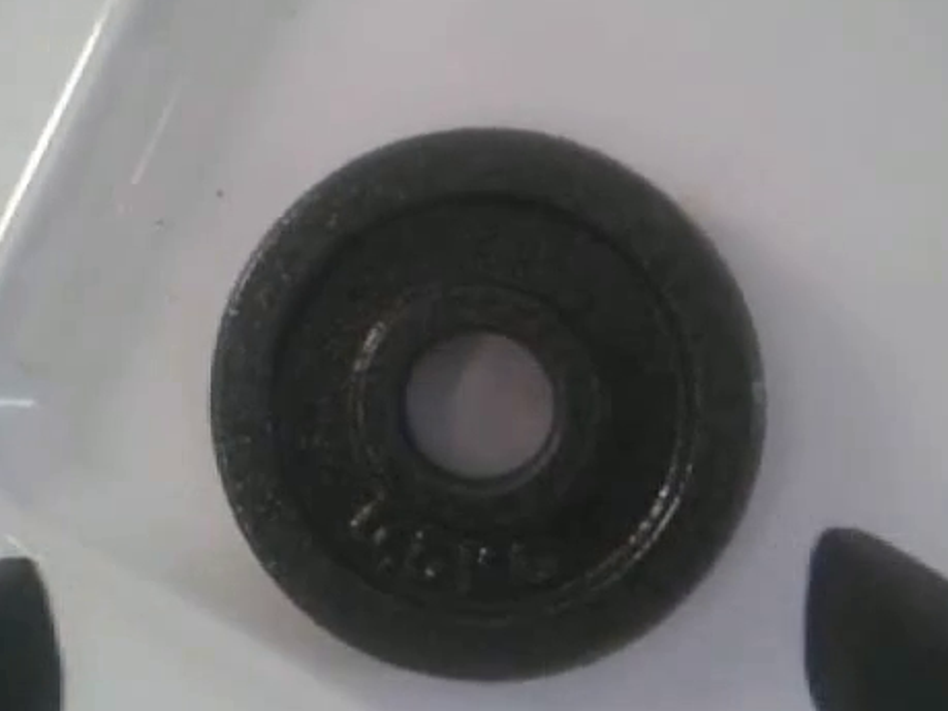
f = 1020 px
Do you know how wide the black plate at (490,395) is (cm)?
9.1

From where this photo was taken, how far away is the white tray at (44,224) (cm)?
18.5

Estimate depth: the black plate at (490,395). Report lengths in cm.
17.6

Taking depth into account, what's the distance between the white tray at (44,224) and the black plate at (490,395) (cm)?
8.6

